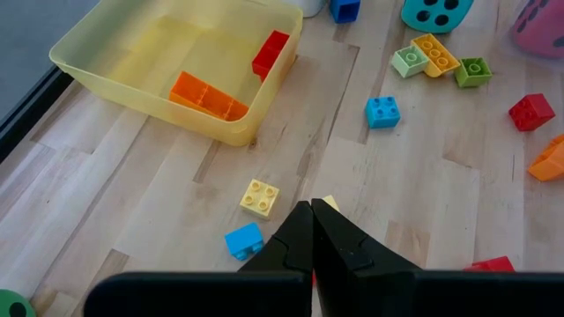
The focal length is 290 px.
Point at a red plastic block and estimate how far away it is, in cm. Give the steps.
Location: (531, 113)
Edge pixels: (522, 99), (540, 126)
Apparent size = √((540 − 522)² + (126 − 99)²) = 32 px
Physical size ≈ 3.7 cm
Depth = focal length × physical size ÷ apparent size = 290 × 3.7 ÷ 32 = 33.5 cm
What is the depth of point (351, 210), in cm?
30.8
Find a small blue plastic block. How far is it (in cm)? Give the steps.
Location: (243, 240)
Edge pixels: (229, 249), (261, 235)
Apparent size = √((261 − 229)² + (249 − 235)²) = 35 px
Physical size ≈ 3.1 cm
Depth = focal length × physical size ÷ apparent size = 290 × 3.1 ÷ 35 = 25.7 cm
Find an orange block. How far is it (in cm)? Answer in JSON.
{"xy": [547, 167], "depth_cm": 30.3}
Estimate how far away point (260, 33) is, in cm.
41.1
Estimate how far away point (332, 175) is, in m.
0.33
